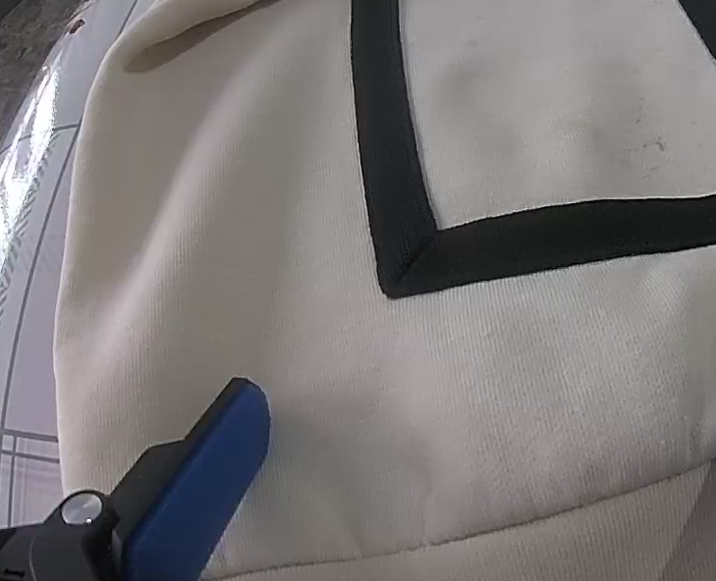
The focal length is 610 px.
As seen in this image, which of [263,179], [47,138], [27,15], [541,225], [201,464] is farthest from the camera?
[27,15]

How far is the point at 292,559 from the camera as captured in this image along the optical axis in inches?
4.40

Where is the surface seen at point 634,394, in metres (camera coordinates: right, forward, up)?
(0.052, 0.106, -0.021)

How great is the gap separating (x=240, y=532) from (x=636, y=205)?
0.111 meters

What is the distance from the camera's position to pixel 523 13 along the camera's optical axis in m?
0.164

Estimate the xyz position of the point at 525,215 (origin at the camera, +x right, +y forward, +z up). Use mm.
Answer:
(37, 130, 17)

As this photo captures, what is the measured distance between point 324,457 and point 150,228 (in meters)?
0.072

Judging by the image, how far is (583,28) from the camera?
0.515 ft

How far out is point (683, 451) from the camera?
0.328 ft

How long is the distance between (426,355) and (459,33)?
0.098 meters

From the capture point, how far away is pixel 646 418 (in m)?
0.104

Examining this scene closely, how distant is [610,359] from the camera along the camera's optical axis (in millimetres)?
110

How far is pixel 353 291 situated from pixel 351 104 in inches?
2.15

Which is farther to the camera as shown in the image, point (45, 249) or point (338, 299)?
point (45, 249)

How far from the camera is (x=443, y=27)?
166 millimetres

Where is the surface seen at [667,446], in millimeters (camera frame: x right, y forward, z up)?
(57, 101, -31)

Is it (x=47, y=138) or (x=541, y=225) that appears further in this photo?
(x=47, y=138)

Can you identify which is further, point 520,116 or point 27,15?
point 27,15

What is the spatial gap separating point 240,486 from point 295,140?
0.088 metres

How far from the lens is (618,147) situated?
0.135m

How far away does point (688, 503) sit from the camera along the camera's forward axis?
0.322 feet

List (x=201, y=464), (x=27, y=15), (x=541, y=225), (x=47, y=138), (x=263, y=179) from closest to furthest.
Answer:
1. (x=201, y=464)
2. (x=541, y=225)
3. (x=263, y=179)
4. (x=47, y=138)
5. (x=27, y=15)
